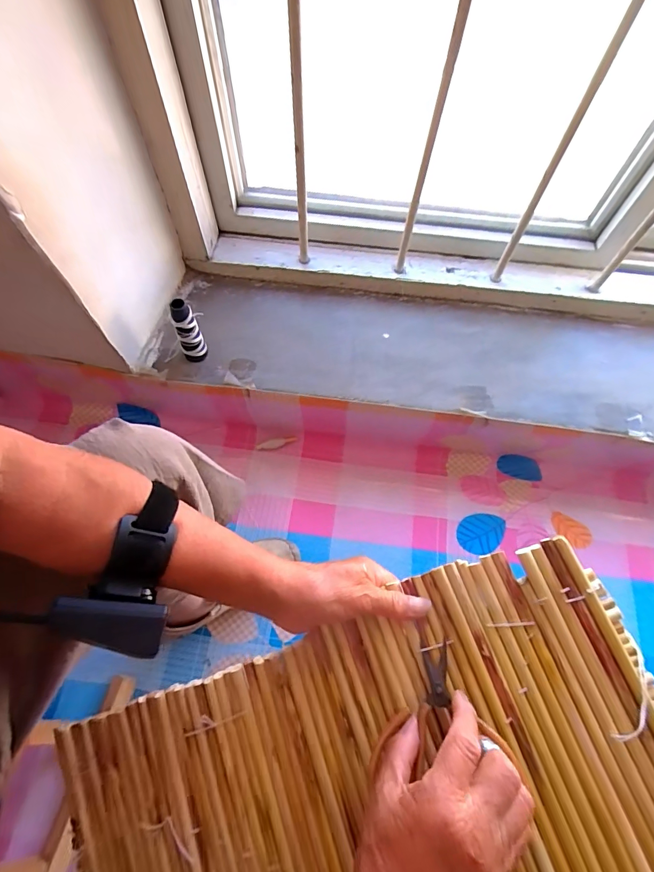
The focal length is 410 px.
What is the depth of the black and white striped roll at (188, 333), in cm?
63.0
